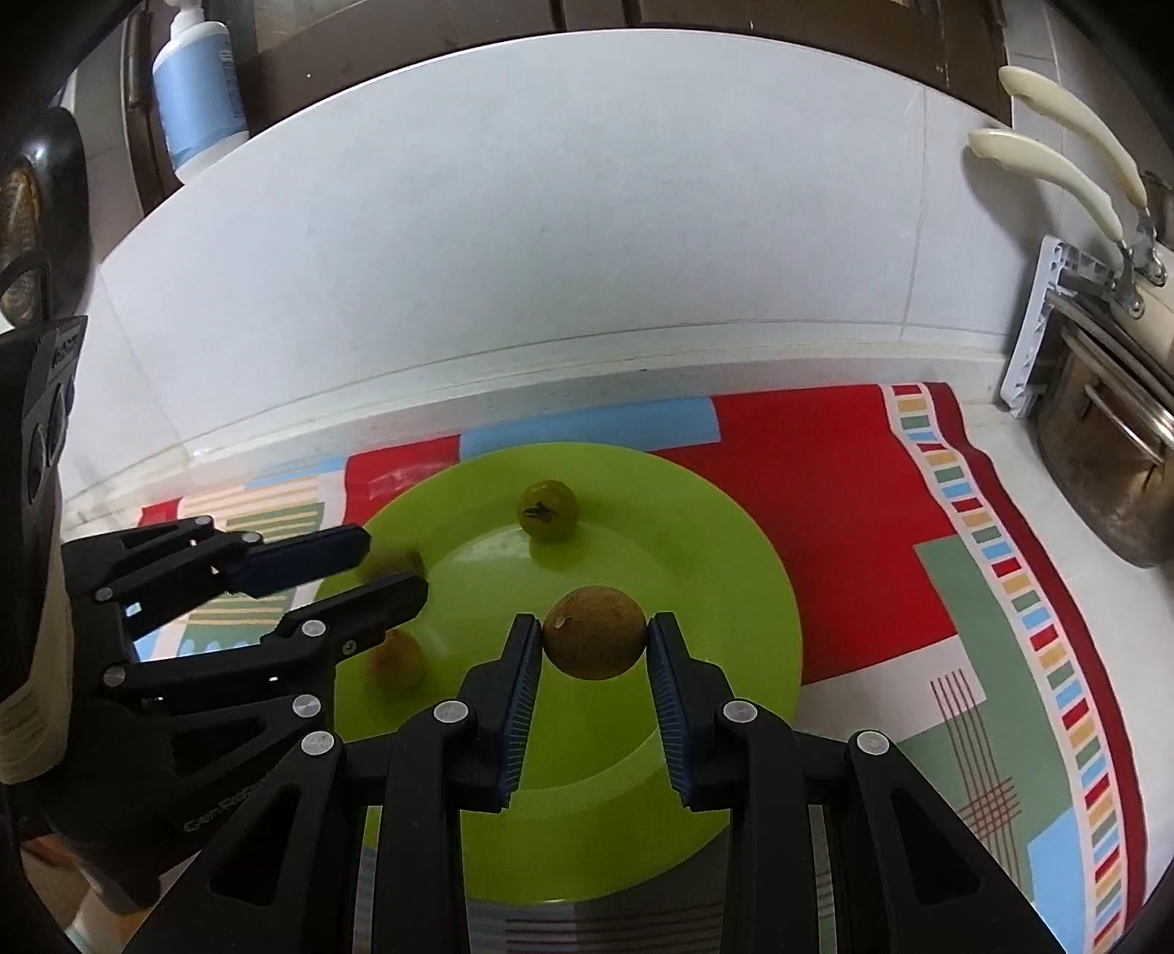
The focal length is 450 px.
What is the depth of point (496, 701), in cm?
8.1
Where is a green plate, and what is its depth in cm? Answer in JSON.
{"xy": [593, 823], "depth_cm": 12.4}
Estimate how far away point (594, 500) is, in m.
0.230
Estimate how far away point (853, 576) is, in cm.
19.2
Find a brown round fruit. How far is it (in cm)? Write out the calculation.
Location: (593, 634)
Edges: (542, 632), (646, 632)
Size in the image = 646 - 542 = 104 px
Actual size: about 2.7 cm
Depth = focal length * actual size / size in the image = 450 * 2.7 / 104 = 11.7 cm
